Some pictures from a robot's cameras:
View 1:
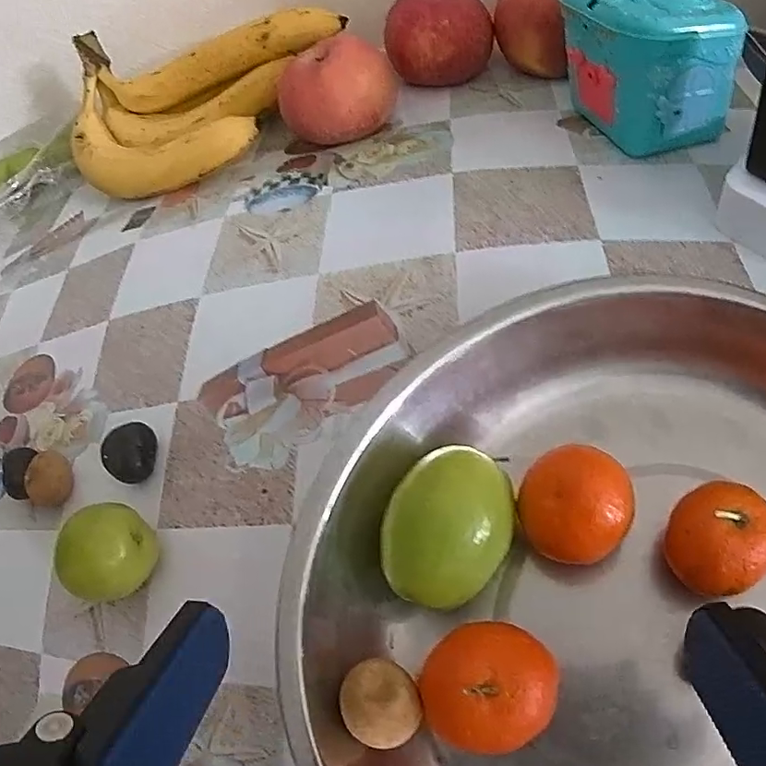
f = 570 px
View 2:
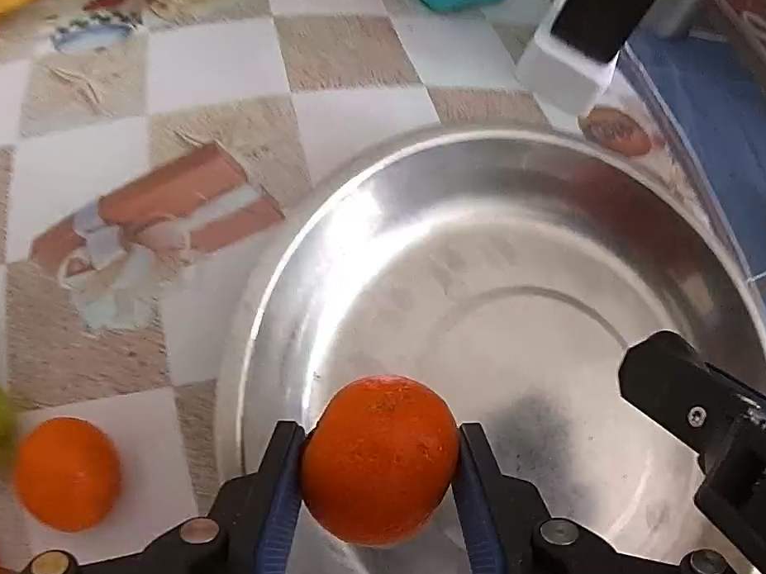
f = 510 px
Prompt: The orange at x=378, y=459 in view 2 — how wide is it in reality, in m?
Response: 0.032

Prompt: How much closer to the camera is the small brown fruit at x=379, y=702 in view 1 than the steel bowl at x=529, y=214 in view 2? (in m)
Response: 0.065

